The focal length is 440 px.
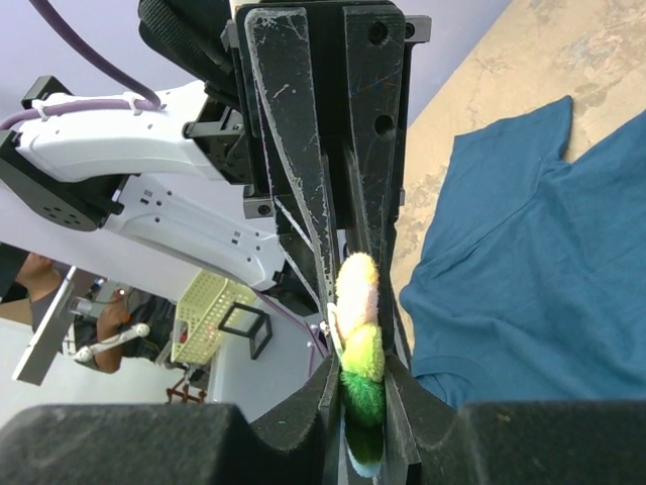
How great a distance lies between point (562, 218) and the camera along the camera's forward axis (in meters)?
0.385

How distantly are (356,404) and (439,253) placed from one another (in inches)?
17.23

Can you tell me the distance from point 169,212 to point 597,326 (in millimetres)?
432

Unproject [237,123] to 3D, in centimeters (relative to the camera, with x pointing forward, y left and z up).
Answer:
(30.9, 5.8, 8.1)

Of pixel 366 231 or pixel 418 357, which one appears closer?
pixel 366 231

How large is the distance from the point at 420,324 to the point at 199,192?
0.525 m

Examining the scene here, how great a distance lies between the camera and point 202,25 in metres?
0.235

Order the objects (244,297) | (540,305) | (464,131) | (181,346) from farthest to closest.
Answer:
1. (181,346)
2. (244,297)
3. (464,131)
4. (540,305)

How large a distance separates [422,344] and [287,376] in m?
0.327

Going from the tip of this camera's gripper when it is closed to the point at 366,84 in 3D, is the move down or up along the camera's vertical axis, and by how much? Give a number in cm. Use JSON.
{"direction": "up", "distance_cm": 9.6}

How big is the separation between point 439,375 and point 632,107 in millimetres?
320

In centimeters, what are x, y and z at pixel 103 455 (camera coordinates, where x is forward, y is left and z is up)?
(3.3, 1.6, -1.5)

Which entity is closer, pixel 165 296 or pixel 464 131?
pixel 464 131

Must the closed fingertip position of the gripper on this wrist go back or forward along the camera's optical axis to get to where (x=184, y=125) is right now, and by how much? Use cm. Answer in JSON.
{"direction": "forward", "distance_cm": 18.6}

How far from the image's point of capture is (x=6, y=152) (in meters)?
0.388

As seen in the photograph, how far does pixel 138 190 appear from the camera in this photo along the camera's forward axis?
0.489 metres

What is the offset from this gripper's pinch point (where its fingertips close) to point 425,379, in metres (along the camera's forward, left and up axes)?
(0.317, -0.098, -0.110)

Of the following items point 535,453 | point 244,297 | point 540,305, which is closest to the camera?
point 535,453

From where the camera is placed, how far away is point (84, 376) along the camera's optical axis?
2.574 meters

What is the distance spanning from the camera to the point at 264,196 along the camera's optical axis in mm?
217

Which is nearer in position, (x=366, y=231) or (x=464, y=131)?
(x=366, y=231)

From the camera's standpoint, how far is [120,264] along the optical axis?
1.145 metres

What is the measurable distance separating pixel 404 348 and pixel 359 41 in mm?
434

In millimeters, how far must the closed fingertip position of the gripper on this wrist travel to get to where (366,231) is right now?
43

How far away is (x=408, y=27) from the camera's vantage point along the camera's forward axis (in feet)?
0.566

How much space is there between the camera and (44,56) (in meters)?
0.695

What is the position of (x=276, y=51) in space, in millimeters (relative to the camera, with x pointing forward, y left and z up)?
(155, 16, 66)
